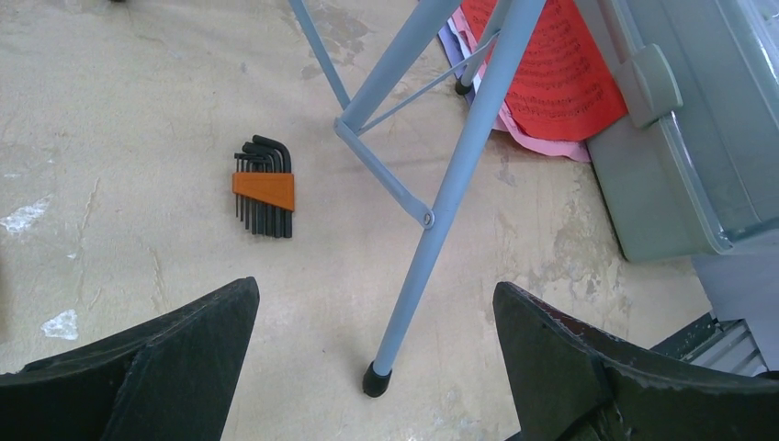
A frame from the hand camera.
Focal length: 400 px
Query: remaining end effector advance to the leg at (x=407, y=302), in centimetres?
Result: About 4.8 centimetres, forward only.
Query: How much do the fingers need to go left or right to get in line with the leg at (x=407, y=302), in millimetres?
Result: I'd say 15 millimetres to the right.
